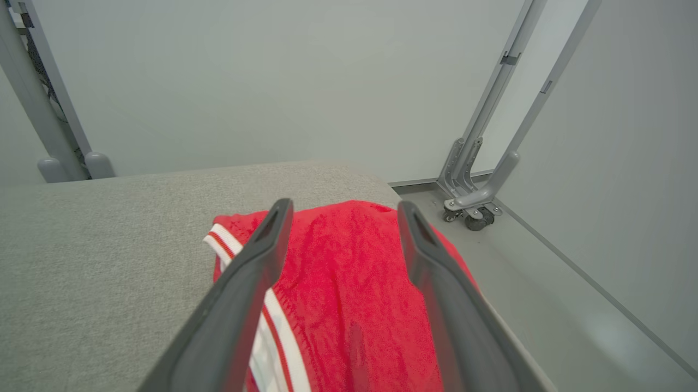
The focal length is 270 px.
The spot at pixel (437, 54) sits 64.7 centimeters from the camera.
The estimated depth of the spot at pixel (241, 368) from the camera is 6.5 centimeters.
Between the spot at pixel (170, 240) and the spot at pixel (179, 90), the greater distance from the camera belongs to the spot at pixel (179, 90).
